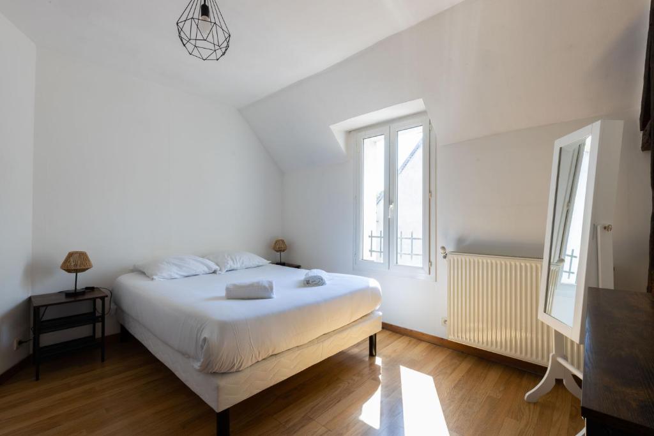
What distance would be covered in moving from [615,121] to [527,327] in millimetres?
1495

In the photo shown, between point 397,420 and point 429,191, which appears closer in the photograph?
point 397,420

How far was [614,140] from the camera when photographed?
1507 millimetres

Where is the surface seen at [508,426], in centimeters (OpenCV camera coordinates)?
(104, 119, 174)

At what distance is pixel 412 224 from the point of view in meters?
3.17

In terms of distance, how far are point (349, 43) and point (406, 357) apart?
2.65 metres

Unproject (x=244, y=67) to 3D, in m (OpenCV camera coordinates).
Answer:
(-0.76, -1.40, 2.83)

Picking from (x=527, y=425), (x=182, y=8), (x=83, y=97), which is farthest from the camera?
(x=83, y=97)

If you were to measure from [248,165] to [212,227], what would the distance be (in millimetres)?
981

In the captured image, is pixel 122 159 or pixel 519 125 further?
pixel 122 159

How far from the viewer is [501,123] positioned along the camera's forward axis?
2461mm

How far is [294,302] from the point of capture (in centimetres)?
199

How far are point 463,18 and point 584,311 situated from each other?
1923 mm

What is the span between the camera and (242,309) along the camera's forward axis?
180cm

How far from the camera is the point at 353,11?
2057 mm

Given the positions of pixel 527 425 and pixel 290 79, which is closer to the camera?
pixel 527 425

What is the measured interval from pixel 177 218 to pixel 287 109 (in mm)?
1753

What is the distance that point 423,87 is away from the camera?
8.44ft

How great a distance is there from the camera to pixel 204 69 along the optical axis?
2.90 m

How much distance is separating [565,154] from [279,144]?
312 centimetres

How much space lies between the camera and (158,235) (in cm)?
322

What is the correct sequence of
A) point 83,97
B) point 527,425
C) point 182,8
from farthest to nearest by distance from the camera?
point 83,97
point 182,8
point 527,425

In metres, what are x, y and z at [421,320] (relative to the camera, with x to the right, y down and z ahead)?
(0.93, 1.01, 2.99)
